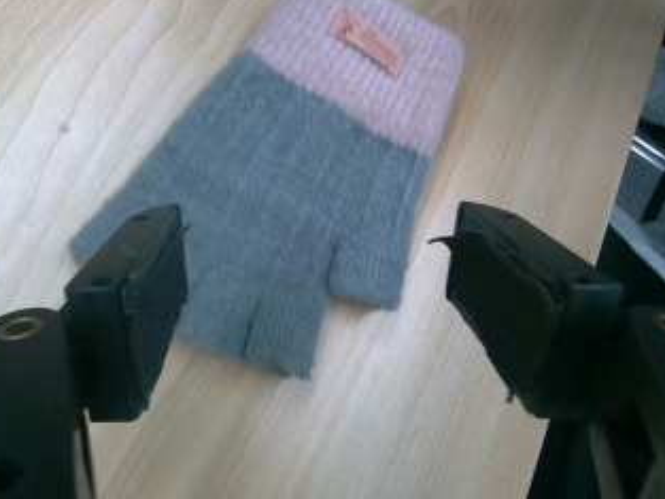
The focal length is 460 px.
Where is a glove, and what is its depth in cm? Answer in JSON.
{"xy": [287, 162], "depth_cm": 19.2}
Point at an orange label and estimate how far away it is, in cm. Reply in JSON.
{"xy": [353, 30], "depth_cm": 22.2}
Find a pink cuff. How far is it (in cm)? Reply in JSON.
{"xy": [398, 100], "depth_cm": 21.6}
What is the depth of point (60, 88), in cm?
18.9
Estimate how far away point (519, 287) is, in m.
0.08
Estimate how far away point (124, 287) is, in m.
0.07
